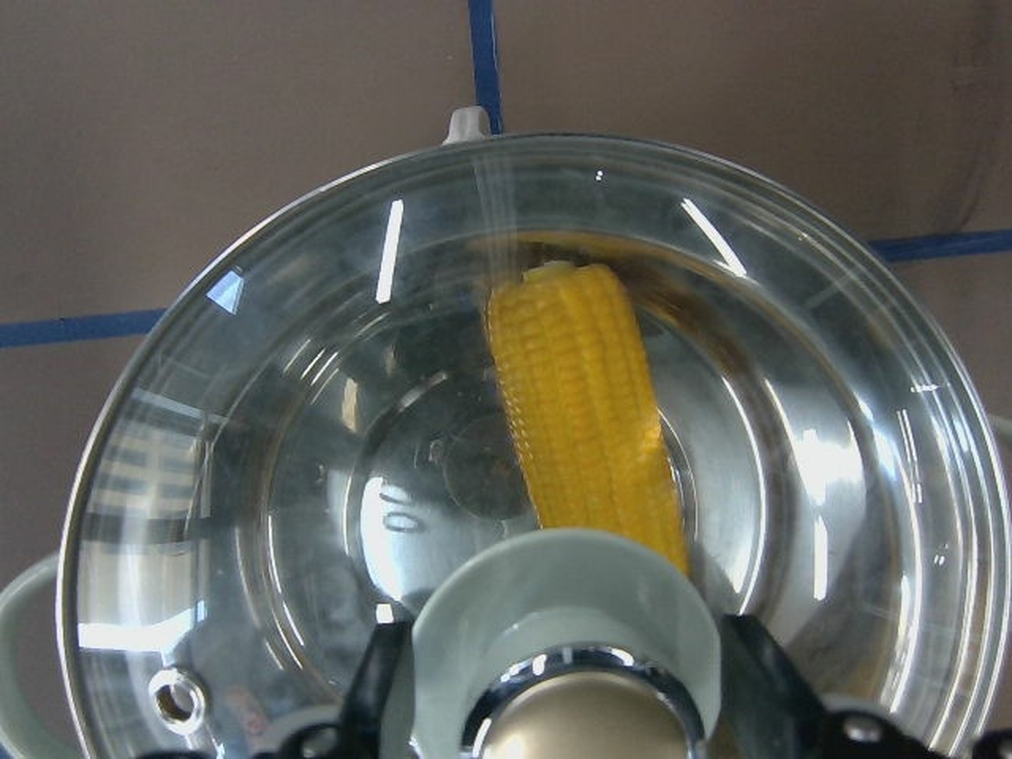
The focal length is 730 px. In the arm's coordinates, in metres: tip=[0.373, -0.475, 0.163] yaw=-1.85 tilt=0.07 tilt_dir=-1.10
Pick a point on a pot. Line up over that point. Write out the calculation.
Pot: at (301, 459)
Where the gripper would land: (565, 649)
Offset right in the picture: about -0.077 m
Offset up in the picture: about 0.030 m
Picture right, in the arm's axes = (cos(yaw), sin(yaw)) = (cos(-1.85), sin(-1.85)) = (-0.276, -0.961)
Picture up, in the arm's axes = (-sin(yaw), cos(yaw)) = (0.961, -0.276)
Move = offset right * picture right + offset up * picture up = -0.077 * (-0.276, -0.961) + 0.030 * (0.961, -0.276) = (0.050, 0.066) m
Goal = tip + move = (0.373, -0.475) + (0.050, 0.066) = (0.423, -0.409) m
Length of the move = sqrt(0.050^2 + 0.066^2) = 0.083 m
Lined up before moving (within 0.02 m)? 0.083 >= 0.02, so no
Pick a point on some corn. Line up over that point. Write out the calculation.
Corn: at (563, 336)
Where the gripper would land: (565, 649)
Offset right in the picture: about 0.008 m
Offset up in the picture: about 0.069 m
Picture right, in the arm's axes = (cos(yaw), sin(yaw)) = (cos(-1.85), sin(-1.85)) = (-0.276, -0.961)
Picture up, in the arm's axes = (-sin(yaw), cos(yaw)) = (0.961, -0.276)
Move = offset right * picture right + offset up * picture up = 0.008 * (-0.276, -0.961) + 0.069 * (0.961, -0.276) = (0.064, -0.027) m
Goal = tip + move = (0.373, -0.475) + (0.064, -0.027) = (0.437, -0.502) m
Length of the move = sqrt(0.064^2 + (-0.027)^2) = 0.069 m
Lined up before moving (within 0.02 m)? 0.069 >= 0.02, so no
